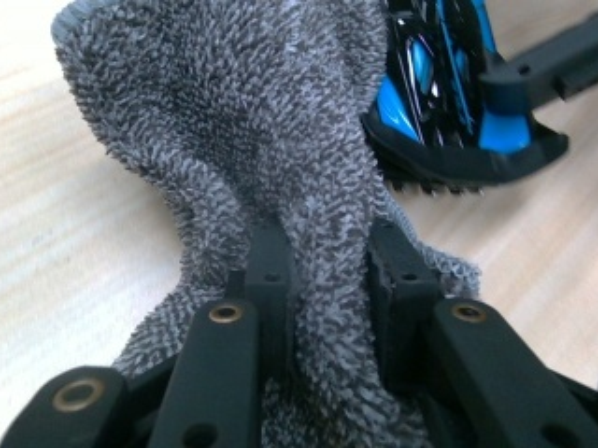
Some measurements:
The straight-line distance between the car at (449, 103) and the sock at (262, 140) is 7.7 cm.
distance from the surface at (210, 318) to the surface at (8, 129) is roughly 11.9 cm
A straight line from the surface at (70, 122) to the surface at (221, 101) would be 8.3 cm long.
